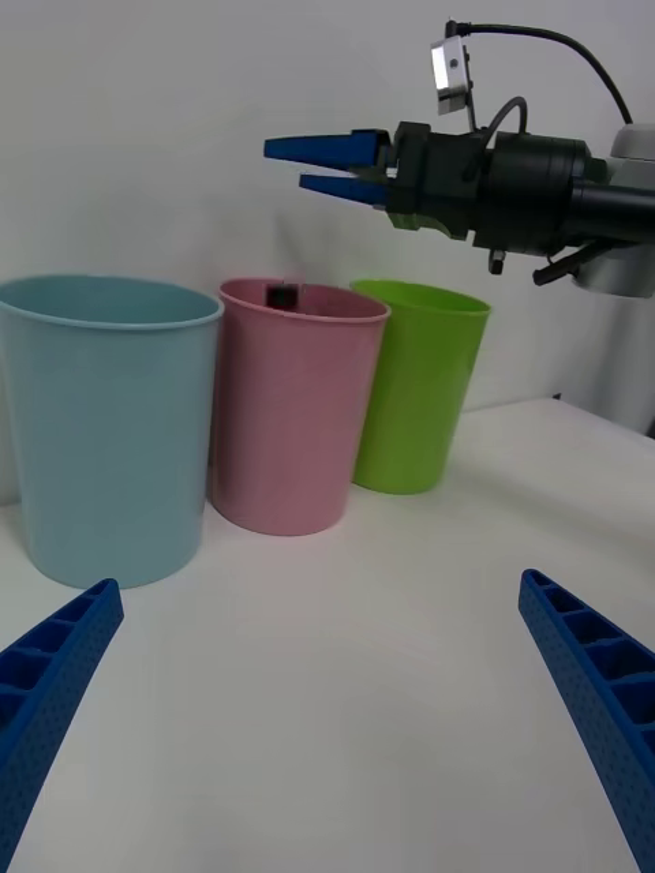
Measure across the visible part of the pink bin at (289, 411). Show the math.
Real size ≈ 25.5 cm
Edges: (275, 533), (307, 285)
Apparent size = sqrt((307 - 275)^2 + (533 - 285)^2) = 250 px
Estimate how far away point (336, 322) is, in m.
0.427
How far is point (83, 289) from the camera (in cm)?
45.5
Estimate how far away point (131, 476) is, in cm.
38.6
